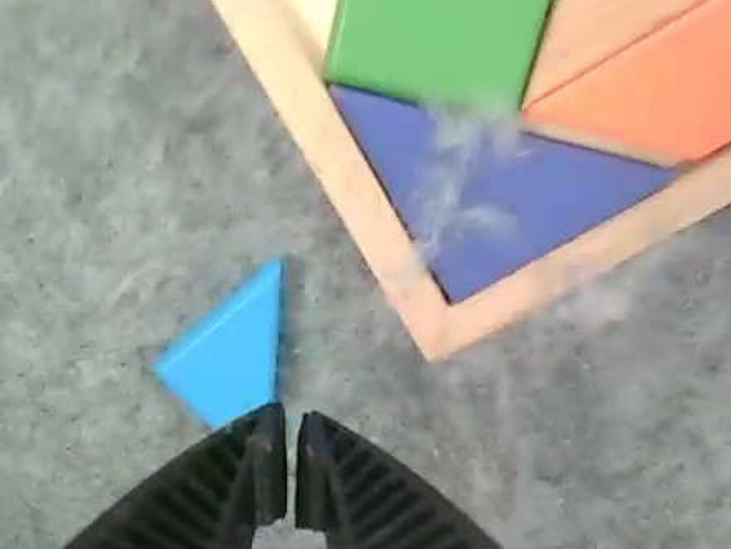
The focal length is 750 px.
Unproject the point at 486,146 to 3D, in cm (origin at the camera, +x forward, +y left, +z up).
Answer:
(14.3, -2.2, 2.4)

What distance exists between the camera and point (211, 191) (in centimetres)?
14.8

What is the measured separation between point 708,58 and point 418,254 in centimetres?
6.2

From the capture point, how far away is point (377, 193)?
0.142 m

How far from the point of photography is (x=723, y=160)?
149 mm

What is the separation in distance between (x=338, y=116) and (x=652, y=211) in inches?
2.53

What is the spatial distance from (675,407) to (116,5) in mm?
145

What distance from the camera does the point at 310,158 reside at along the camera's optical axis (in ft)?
0.455

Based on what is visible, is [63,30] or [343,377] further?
[343,377]

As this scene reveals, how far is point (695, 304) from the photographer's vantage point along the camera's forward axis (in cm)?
16.7

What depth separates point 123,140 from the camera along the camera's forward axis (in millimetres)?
143

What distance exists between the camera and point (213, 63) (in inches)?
5.51

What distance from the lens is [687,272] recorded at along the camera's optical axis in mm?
165

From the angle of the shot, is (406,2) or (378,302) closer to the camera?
(406,2)

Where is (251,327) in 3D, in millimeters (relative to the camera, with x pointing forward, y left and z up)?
(154, 24, -11)

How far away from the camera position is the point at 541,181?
0.146m

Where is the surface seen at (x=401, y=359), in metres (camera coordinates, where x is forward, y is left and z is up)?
(0.164, -0.008, -0.018)

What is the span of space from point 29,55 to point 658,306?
0.447 feet

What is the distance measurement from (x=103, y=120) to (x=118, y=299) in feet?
0.119

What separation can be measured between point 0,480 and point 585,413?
0.434ft
